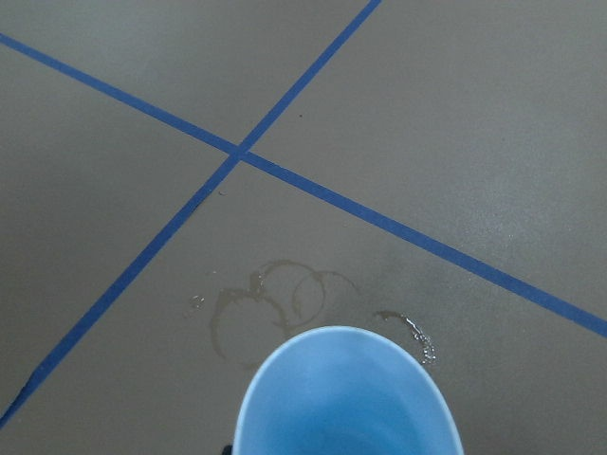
The distance from the camera to the point at <581, 18> is 40 centimeters.
For the point at <148, 29> versus the point at <206, 119>, closer to the camera is the point at <206, 119>.
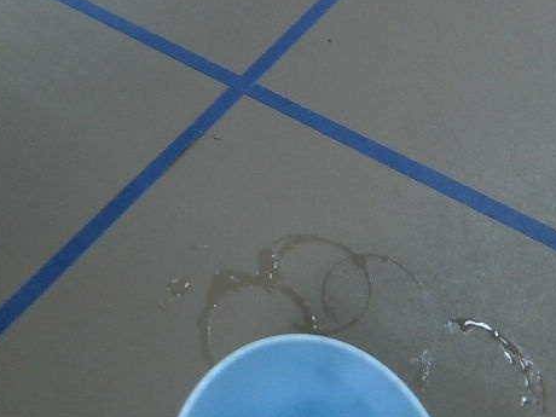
The distance from the camera to the point at <53, 306> is 24 centimeters.
For the point at <370, 329> versus the point at <467, 47>, closer to the camera is the point at <370, 329>.
